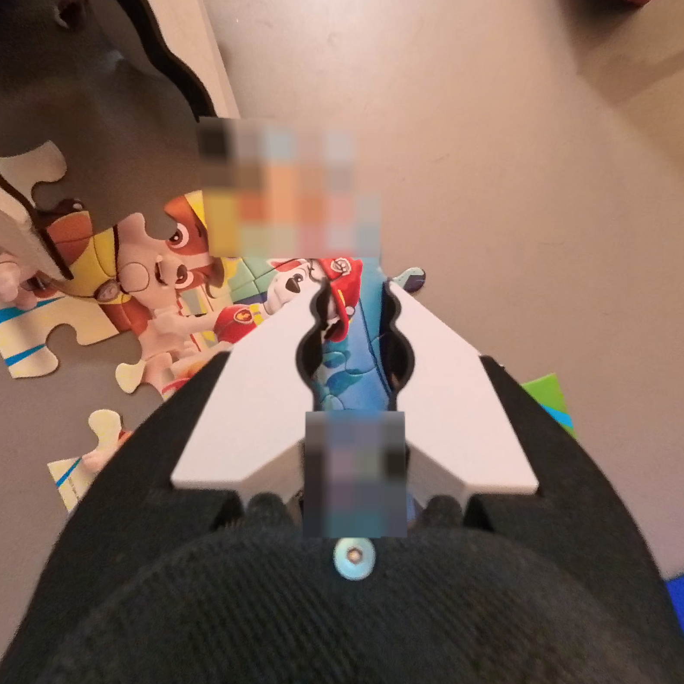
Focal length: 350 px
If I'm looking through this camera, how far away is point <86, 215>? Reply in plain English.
The camera is separated from point <86, 215> by 155 mm.
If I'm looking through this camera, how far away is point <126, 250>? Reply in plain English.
The camera is separated from point <126, 250> by 157 mm.
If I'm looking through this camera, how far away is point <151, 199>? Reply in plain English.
The camera is separated from point <151, 199> by 154 mm.
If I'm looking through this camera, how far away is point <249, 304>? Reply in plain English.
The camera is separated from point <249, 304> by 160 mm.
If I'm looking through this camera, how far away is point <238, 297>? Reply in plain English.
The camera is separated from point <238, 297> by 159 mm.
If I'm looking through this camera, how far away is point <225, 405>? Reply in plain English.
The camera is separated from point <225, 405> by 81 mm.
